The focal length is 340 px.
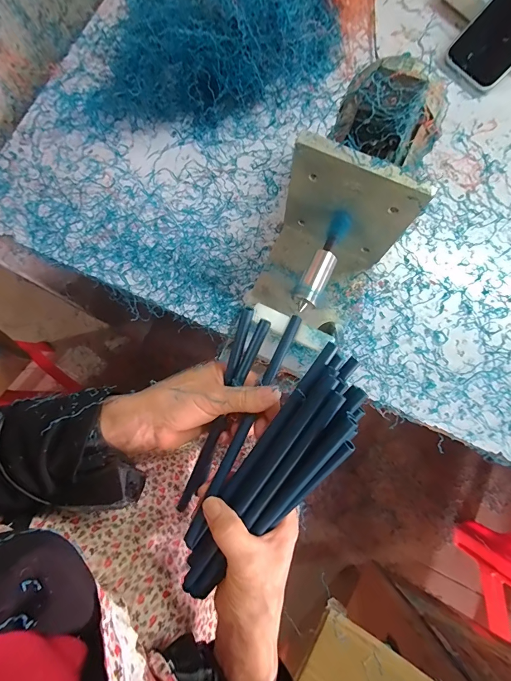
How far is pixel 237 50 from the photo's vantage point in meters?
0.38

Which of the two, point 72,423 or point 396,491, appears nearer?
point 72,423

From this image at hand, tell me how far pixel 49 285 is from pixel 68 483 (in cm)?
50.2

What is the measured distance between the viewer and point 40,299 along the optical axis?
116.5 centimetres

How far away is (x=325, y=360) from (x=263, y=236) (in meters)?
0.20

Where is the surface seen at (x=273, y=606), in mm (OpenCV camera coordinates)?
(13, 197, 248)

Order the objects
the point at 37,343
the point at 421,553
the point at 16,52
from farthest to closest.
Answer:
the point at 37,343
the point at 421,553
the point at 16,52

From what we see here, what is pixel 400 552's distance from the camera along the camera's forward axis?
103.4 centimetres

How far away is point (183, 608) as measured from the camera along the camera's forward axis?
1.024ft

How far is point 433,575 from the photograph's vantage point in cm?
105.0

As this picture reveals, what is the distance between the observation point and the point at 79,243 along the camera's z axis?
1.284 feet

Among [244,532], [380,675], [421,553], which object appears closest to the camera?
[244,532]

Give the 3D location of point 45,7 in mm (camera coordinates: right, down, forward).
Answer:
(-264, -418, 423)

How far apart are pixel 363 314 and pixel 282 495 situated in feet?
0.71

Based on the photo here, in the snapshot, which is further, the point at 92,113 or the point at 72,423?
the point at 92,113

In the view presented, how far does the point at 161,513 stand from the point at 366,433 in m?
0.86

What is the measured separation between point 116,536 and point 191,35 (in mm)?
509

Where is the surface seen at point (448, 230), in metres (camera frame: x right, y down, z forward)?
(0.227, -0.130, 0.397)

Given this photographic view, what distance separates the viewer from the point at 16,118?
0.44 meters

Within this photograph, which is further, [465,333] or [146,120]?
[146,120]

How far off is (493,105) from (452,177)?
12.2 cm

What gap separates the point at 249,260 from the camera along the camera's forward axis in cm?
39.0

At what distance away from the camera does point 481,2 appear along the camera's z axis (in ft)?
1.38
